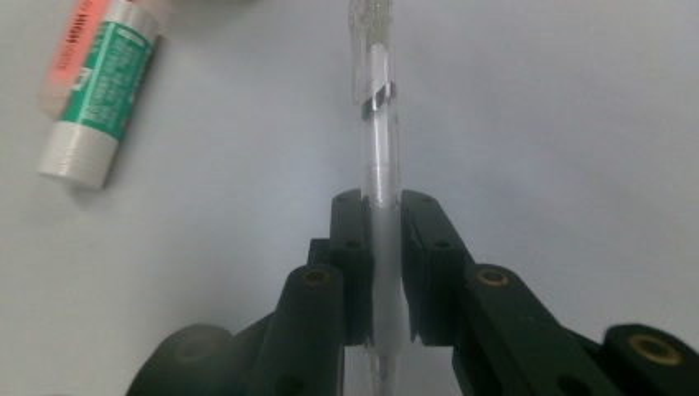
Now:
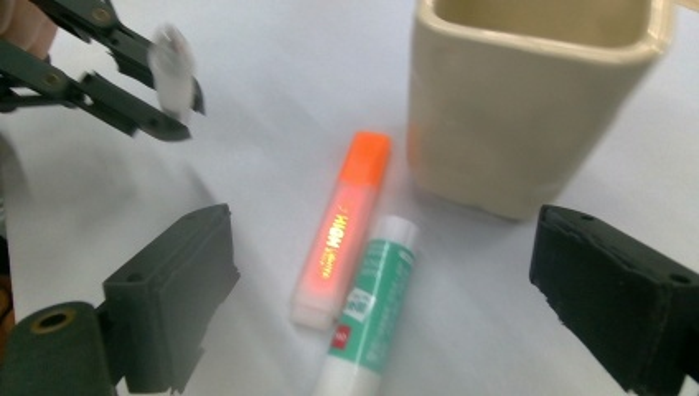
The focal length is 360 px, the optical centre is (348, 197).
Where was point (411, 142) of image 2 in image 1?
out of view
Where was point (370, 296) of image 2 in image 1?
[87, 69]
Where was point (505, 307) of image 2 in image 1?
[235, 71]
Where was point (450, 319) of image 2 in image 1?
[189, 89]
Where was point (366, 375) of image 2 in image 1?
[84, 130]
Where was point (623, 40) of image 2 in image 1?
out of view
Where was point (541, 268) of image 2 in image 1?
on the gripper
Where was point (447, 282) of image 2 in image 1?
[189, 61]
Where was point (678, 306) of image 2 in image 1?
on the gripper
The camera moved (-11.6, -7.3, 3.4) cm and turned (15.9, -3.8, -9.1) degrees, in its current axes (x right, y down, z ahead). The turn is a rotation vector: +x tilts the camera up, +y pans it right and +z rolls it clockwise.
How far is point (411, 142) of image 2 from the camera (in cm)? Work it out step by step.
In image 1: out of view, so can't triangulate
Estimated depth ≈ 18.4 cm
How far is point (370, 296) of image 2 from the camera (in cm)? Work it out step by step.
In image 1: (87, 69)
Lens distortion: small
Without the rotation = (87, 69) rotated by (-15.9, 3.8, 9.1) degrees = (151, 143)
Parallax in x = 151 - 370 = -219 px
Pixels from centre = 151 - 348 = -197 px
Depth = (focal length · move right - pixels from centre · move ahead) / parallax = (360 · (-11.6) - (-197) · 3.4) / (-219) = (-4176 - (-669.8)) / (-219) = -3506.2 / (-219) = 16.0 cm
